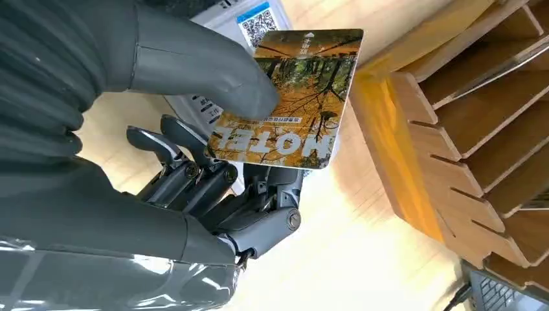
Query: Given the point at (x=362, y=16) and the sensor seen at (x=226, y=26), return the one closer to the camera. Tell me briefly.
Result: The sensor seen at (x=226, y=26) sits closer.
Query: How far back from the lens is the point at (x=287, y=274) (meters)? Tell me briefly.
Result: Around 0.252 m.
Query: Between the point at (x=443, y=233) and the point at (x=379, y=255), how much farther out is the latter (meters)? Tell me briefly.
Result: Roughly 0.067 m farther from the camera.
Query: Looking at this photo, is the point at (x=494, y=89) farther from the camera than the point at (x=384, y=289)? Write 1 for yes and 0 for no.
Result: 0
